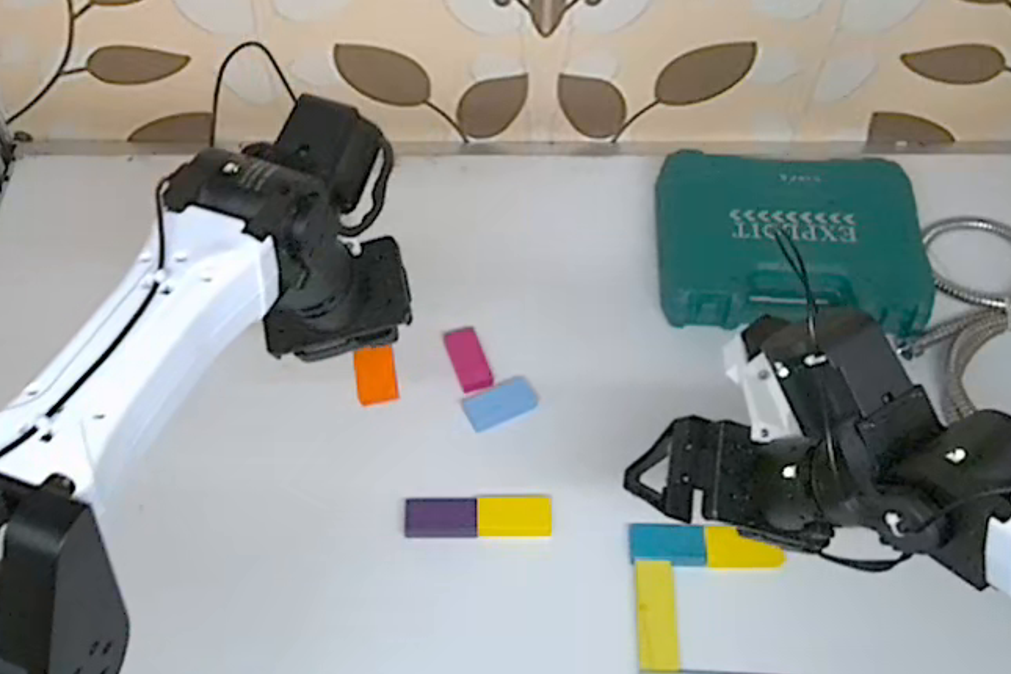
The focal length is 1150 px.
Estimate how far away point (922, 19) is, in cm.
113.4
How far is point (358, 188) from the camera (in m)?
0.72
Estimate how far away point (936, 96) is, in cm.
120.8
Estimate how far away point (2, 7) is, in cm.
114.2
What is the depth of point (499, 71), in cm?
119.7
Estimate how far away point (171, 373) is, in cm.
54.0
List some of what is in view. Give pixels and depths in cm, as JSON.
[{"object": "long yellow block", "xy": [659, 580], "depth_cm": 91.9}, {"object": "large yellow block", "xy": [519, 514], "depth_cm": 94.6}, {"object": "teal block", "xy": [645, 544], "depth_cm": 95.4}, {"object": "green plastic tool case", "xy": [745, 240], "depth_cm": 109.0}]
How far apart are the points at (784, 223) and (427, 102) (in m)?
0.39
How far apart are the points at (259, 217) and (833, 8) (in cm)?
74.1
